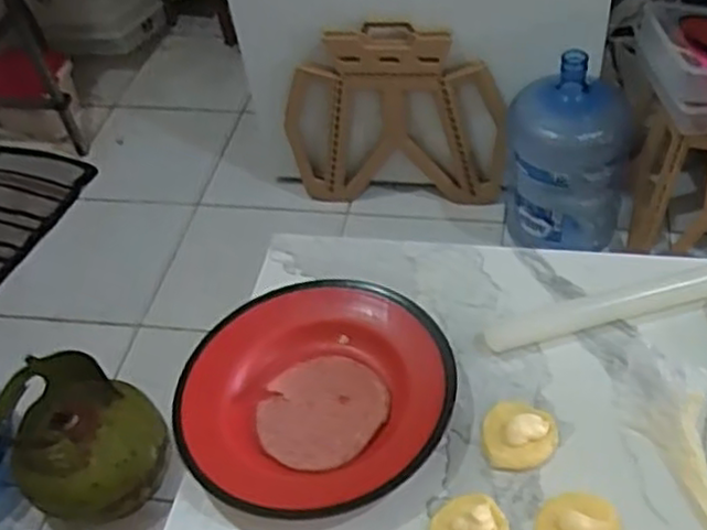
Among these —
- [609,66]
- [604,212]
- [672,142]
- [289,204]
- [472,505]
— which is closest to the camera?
[472,505]

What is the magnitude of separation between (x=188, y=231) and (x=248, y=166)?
319 millimetres

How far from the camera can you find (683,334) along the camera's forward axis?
618 millimetres

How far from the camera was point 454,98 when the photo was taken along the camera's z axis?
178.0 centimetres

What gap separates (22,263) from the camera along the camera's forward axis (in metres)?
2.020

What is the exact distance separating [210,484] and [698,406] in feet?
1.194

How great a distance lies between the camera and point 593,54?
1628 millimetres

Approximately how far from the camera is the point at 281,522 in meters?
0.552

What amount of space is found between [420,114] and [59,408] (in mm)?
1003

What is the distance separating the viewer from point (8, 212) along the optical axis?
2.230 meters

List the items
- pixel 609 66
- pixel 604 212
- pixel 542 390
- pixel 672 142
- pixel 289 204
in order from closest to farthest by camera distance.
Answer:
pixel 542 390 → pixel 672 142 → pixel 604 212 → pixel 609 66 → pixel 289 204

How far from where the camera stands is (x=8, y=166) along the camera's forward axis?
7.654ft

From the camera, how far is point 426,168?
1931mm

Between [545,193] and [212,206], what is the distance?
0.884 meters

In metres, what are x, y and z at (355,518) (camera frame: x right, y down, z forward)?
(0.002, 0.182, 0.549)

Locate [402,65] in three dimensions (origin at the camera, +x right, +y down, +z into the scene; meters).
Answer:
(0.111, -0.448, 1.739)

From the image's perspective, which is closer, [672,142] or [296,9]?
[672,142]

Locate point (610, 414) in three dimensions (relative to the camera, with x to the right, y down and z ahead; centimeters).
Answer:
(20.0, 11.7, 57.7)

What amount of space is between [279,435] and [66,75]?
2.048 m

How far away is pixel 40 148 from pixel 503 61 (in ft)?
4.609

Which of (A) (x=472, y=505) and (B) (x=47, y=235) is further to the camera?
(B) (x=47, y=235)

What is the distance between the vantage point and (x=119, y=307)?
1964 mm

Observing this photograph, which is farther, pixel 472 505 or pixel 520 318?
pixel 520 318
